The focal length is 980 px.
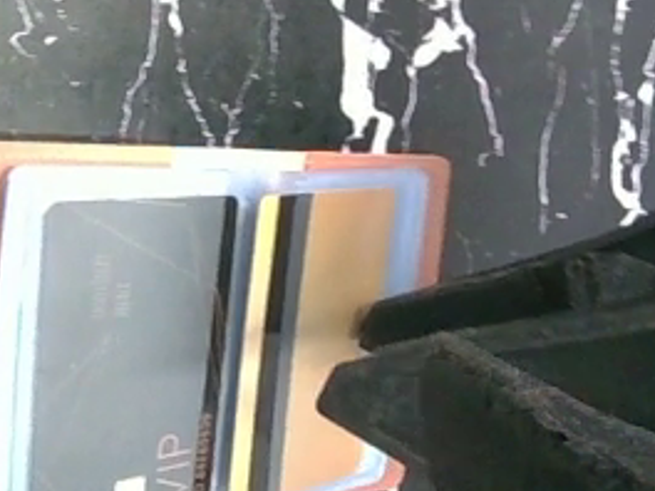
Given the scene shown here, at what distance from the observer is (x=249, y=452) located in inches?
10.07

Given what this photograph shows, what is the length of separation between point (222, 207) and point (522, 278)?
0.273 feet

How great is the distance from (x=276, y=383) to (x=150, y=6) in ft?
0.34

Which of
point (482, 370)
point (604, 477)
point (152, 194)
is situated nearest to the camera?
point (604, 477)

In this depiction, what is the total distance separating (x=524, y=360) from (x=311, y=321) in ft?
0.23

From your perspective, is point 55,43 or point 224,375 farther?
point 224,375

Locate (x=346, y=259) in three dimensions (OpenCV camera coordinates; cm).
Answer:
(0.4, 0.4, 26.7)

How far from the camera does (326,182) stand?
0.26 m

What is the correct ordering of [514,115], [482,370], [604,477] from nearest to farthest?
[604,477] < [482,370] < [514,115]

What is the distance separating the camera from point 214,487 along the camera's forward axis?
25.1 cm

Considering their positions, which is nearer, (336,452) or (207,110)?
(207,110)

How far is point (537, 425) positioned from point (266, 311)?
0.14 metres

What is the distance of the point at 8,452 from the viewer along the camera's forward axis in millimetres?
207

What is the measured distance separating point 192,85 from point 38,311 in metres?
0.07

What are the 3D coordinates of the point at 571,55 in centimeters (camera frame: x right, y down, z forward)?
(7.7, -6.1, 33.3)

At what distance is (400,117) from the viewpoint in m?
0.28

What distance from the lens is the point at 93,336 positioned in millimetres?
215

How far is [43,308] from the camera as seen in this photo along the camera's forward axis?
0.20m

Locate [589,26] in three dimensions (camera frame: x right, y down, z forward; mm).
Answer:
(83, -71, 336)

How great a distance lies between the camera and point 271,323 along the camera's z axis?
252 mm

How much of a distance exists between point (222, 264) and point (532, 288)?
0.271 feet

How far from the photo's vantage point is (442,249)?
0.31 metres

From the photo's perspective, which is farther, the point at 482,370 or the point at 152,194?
the point at 152,194
